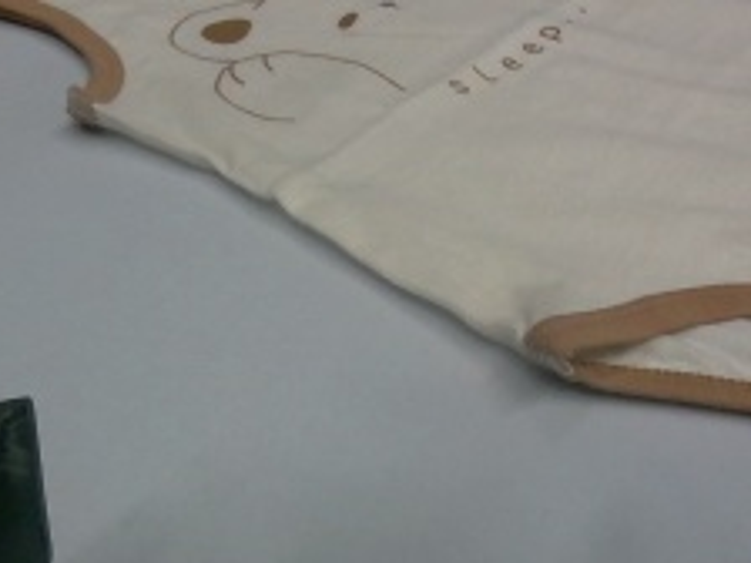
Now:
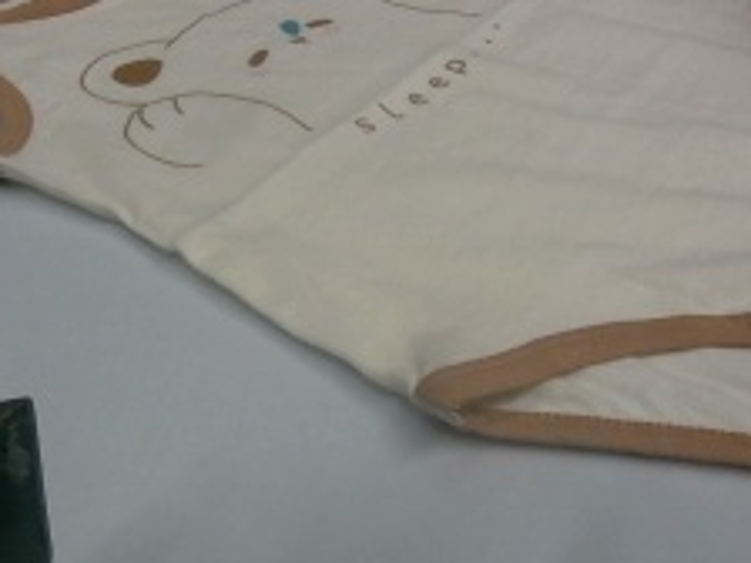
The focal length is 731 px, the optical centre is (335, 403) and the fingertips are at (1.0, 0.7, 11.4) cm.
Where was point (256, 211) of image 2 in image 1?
[352, 164]
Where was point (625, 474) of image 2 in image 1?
[740, 433]
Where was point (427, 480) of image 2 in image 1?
[523, 436]
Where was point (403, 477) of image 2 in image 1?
[498, 433]
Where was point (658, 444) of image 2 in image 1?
out of view
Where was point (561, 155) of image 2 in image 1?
[664, 121]
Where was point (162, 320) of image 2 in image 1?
[259, 264]
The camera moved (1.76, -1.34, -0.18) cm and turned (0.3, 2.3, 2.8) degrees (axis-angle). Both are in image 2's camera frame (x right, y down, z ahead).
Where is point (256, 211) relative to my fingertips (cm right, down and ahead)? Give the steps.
Same point in image 1: (352, 164)
Lens distortion: small
Corrected for the turn = (352, 164) rotated by (-0.3, -2.3, -2.8) degrees = (311, 168)
Disparity in x = 311 - 256 = 55 px
Pixels from centre = 311 - 335 = -24 px
Depth = (focal length · move right - pixels from centre · move ahead) / disparity = (731 · 1.76 - (-24) · (-0.18)) / 55 = (1286.56 - 4.32) / 55 = 1282.24 / 55 = 23.3 cm
Right of the camera = (x - centre x) · depth / focal length = (256 - 335) · 23.3 / 731 = -2.5 cm
Down from the camera = (y - centre y) · depth / focal length = (211 - 403) · 23.3 / 731 = -6.1 cm
From the fingertips = (right, down, depth) - fingertips = (-2.5, -6.1, 23.3) - (1.0, 0.7, 11.4) = (-3.5, -6.8, 11.9) cm
Between the fingers? no
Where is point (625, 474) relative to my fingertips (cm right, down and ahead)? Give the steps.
Same point in image 1: (740, 433)
Lens distortion: small
Corrected for the turn = (740, 433) rotated by (-0.3, -2.3, -2.8) degrees = (704, 417)
Disparity in x = 704 - 625 = 79 px
Pixels from centre = 704 - 335 = 369 px
Depth = (focal length · move right - pixels from centre · move ahead) / disparity = (731 · 1.76 - 369 · (-0.18)) / 79 = (1286.56 - (-66.42)) / 79 = 1352.98 / 79 = 17.1 cm
Right of the camera = (x - centre x) · depth / focal length = (625 - 335) · 17.1 / 731 = 6.8 cm
Down from the camera = (y - centre y) · depth / focal length = (474 - 403) · 17.1 / 731 = 1.7 cm
From the fingertips = (right, down, depth) - fingertips = (6.8, 1.7, 17.1) - (1.0, 0.7, 11.4) = (5.8, 1.0, 5.7) cm
Between the fingers? no
